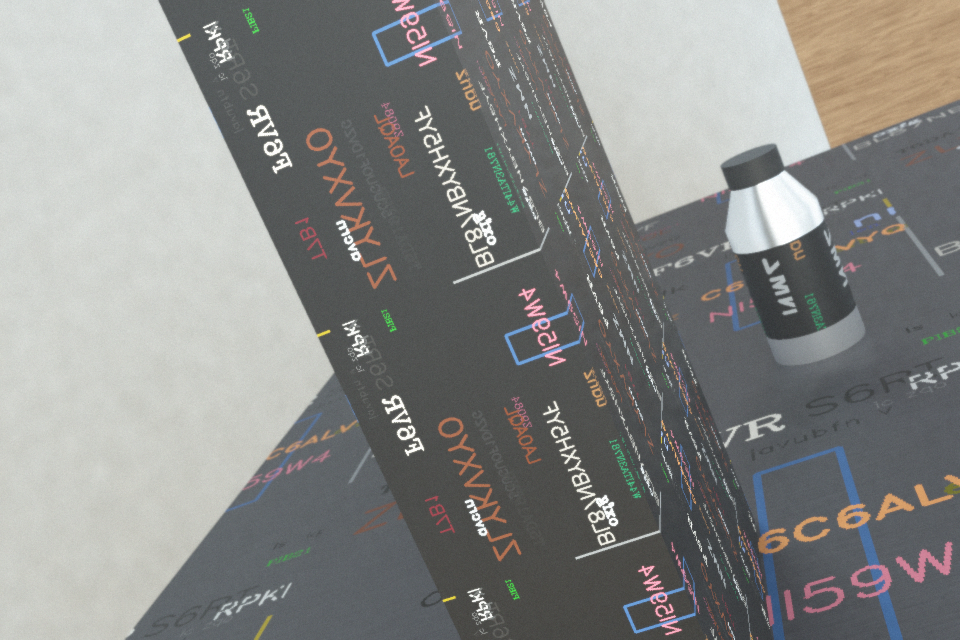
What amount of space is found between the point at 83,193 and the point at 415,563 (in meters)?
2.599

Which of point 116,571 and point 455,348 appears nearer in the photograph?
point 455,348

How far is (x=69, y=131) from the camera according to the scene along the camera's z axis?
3.005m

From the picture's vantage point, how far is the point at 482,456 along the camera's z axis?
29.4 centimetres

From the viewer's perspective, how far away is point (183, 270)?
3168 mm

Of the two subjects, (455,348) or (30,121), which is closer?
(455,348)

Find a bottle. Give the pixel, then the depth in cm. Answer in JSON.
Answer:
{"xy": [788, 260], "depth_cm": 63.0}

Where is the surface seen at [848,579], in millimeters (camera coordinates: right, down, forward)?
(128, 90, 437)

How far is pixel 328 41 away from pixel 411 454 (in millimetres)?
97

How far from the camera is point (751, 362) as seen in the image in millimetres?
682

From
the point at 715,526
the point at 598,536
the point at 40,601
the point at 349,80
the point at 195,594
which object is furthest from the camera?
the point at 40,601

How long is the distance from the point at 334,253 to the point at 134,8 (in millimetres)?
3102

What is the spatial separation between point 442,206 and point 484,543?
0.082 meters

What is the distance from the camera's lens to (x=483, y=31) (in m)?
0.310

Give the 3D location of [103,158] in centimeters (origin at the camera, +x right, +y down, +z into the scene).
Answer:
(-91.5, -39.2, 305.7)

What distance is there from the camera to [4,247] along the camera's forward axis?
2.857 metres

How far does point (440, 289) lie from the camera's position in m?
0.284

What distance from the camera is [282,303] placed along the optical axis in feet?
11.032
